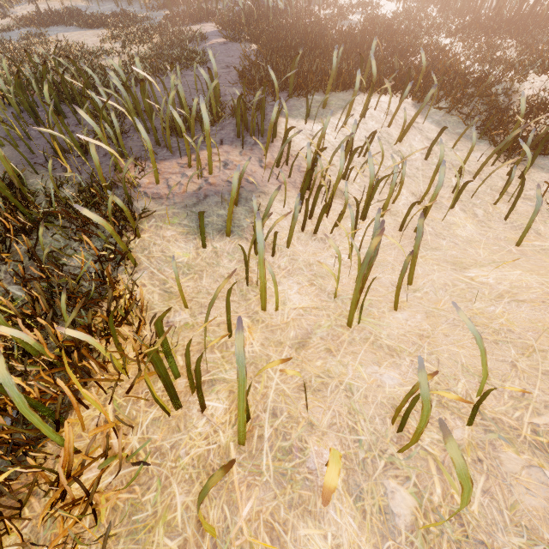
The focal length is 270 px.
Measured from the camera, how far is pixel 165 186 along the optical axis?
427 cm

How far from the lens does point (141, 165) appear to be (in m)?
4.38

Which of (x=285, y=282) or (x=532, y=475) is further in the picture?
(x=285, y=282)

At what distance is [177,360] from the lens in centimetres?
252

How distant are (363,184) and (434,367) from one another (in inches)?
153

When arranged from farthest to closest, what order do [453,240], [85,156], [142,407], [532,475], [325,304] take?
[85,156] > [453,240] > [325,304] > [142,407] > [532,475]

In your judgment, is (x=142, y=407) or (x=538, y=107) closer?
(x=142, y=407)

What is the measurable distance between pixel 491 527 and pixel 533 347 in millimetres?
1522

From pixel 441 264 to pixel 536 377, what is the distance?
1883 millimetres

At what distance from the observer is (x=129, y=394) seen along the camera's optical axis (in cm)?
226

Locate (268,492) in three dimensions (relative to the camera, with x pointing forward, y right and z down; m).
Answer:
(1.66, -0.03, 1.32)

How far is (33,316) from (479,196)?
7000mm

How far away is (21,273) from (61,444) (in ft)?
7.88

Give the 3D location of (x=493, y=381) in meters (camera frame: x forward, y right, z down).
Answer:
(2.15, 1.72, 0.84)

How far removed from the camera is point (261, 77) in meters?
6.86

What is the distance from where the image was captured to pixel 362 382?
7.41ft

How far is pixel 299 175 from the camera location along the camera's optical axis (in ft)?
17.0

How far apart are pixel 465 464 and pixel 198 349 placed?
2.13m

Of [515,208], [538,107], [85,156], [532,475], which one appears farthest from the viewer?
[538,107]

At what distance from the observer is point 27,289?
10.4 feet

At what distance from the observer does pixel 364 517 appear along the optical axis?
5.15 ft

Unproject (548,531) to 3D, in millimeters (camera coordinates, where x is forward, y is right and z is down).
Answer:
(1474, 1471, 1379)

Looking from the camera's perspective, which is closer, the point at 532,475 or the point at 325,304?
the point at 532,475
